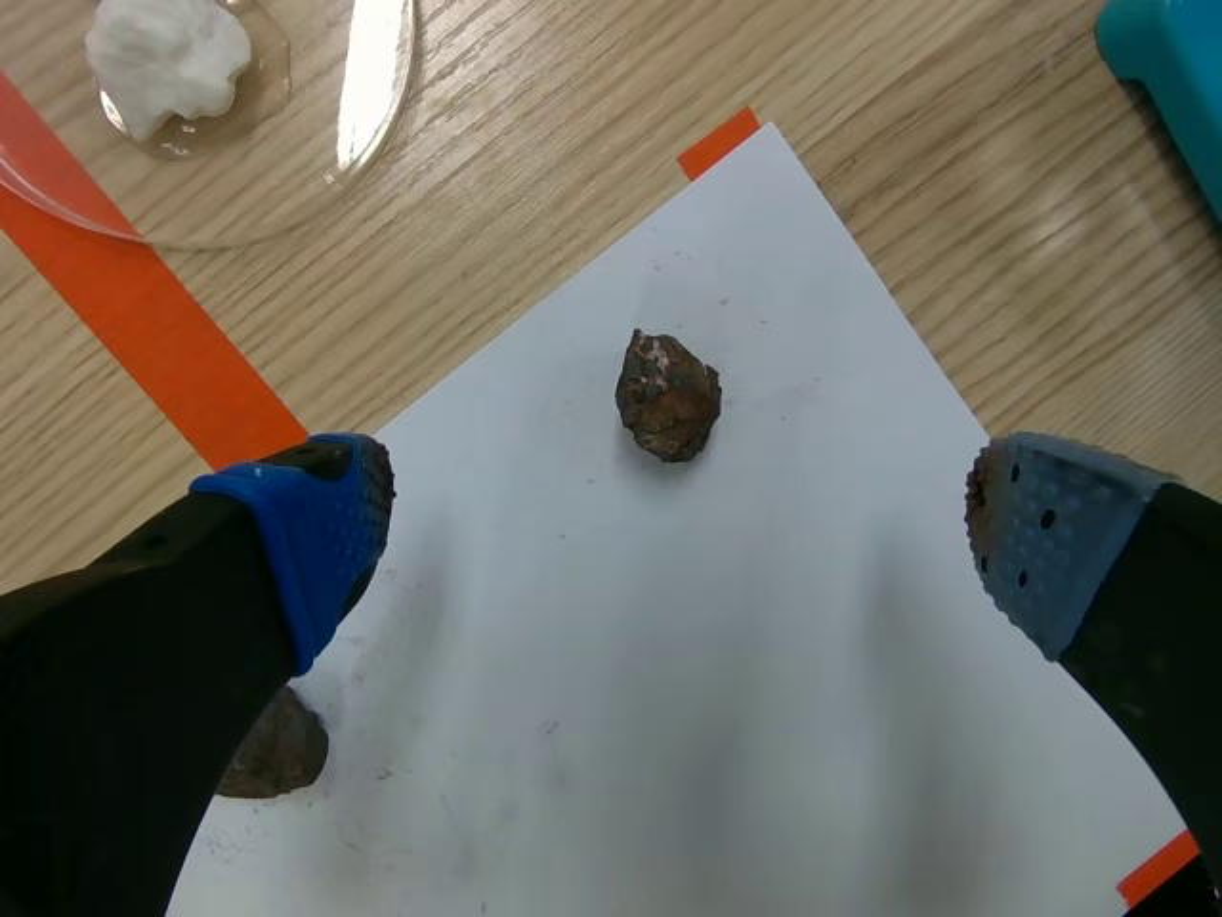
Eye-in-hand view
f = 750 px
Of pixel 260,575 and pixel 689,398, pixel 260,575 is higher.
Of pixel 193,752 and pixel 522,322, pixel 193,752 is higher.
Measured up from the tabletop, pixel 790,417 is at 0.0 centimetres.
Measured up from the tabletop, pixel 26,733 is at 10.1 centimetres.
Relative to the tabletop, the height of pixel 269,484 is 7.2 centimetres.
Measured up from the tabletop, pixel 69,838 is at 9.7 centimetres.
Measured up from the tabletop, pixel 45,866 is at 10.0 centimetres.
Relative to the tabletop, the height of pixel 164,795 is 8.7 centimetres.
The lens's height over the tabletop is 16.0 centimetres.
